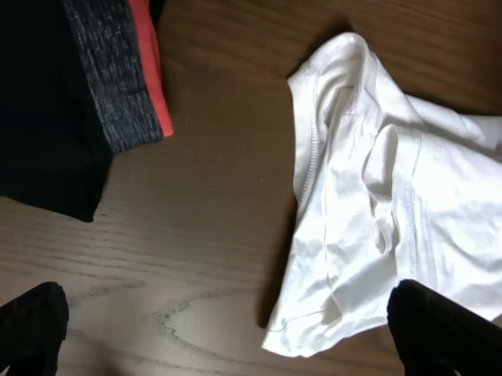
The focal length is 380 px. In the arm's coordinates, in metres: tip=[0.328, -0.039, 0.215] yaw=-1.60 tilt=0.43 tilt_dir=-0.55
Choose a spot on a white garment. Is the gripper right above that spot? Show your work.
White garment: pixel (447, 197)
Going straight down, the gripper lands at: (169, 185)
Error right in the image ≈ 0.250 m
Error up in the image ≈ -0.013 m
Image right, in the arm's axes = (cos(yaw), sin(yaw)) = (cos(-1.60), sin(-1.60)) = (-0.029, -1.000)
Image up, in the arm's axes = (-sin(yaw), cos(yaw)) = (1.000, -0.029)
Move = error right × image right + error up × image up = 0.250 × (-0.029, -1.000) + (-0.013) × (1.000, -0.029) = (-0.020, -0.250) m
Target = tip + move = (0.328, -0.039) + (-0.020, -0.250) = (0.308, -0.289) m
Length of the move = √((-0.020)² + (-0.250)²) = 0.251 m
Lined up (within 0.02 m)? 0.251 ≥ 0.02, so no
